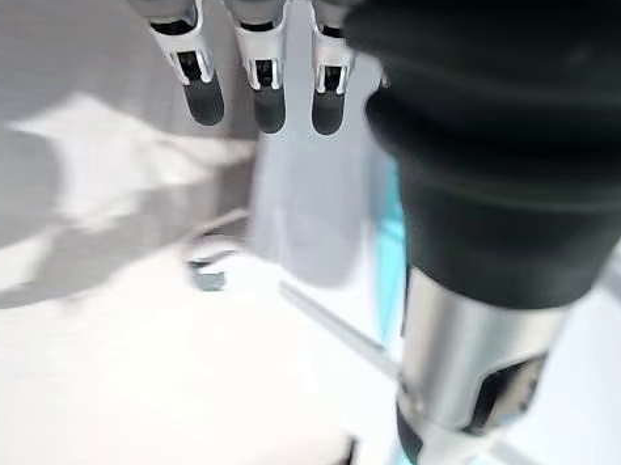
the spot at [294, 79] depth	517 millimetres
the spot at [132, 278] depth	683 millimetres
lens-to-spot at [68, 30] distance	529 millimetres
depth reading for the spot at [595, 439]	284 millimetres
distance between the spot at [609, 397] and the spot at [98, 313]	680 millimetres
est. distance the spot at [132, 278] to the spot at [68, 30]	384 millimetres
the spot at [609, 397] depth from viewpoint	276 millimetres
